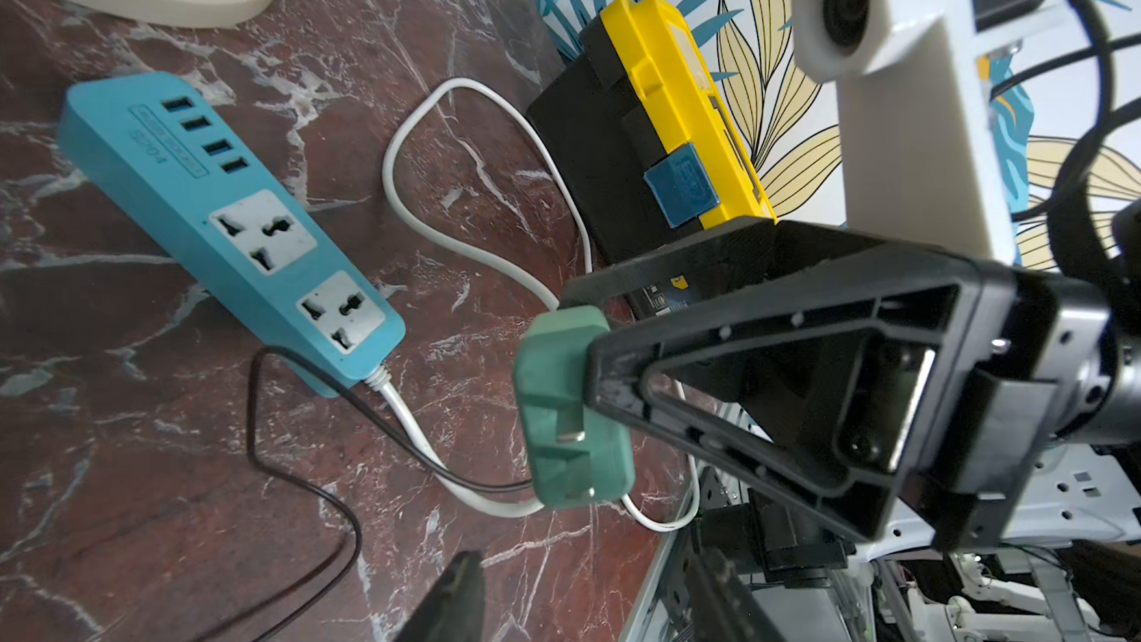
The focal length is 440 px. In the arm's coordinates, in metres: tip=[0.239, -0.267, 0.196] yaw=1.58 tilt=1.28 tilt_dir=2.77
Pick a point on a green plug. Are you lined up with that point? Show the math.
Green plug: at (570, 419)
Spot straight below the gripper: (259, 615)
Error right in the picture ≈ -0.009 m, ignoring height (the point only appears right of the landing spot because of the viewpoint)
Error up in the picture ≈ 0.028 m
Picture right, in the arm's axes = (cos(yaw), sin(yaw)) = (cos(1.58), sin(1.58)) = (-0.009, 1.000)
Picture up, in the arm's axes = (-sin(yaw), cos(yaw)) = (-1.000, -0.009)
Move = error right × picture right + error up × picture up = -0.009 × (-0.009, 1.000) + 0.028 × (-1.000, -0.009) = (-0.028, -0.009) m
Target = tip + move = (0.239, -0.267) + (-0.028, -0.009) = (0.211, -0.276) m
Distance to move = √((-0.028)² + (-0.009)²) = 0.029 m
Lined up (within 0.02 m)? 0.029 ≥ 0.02, so no
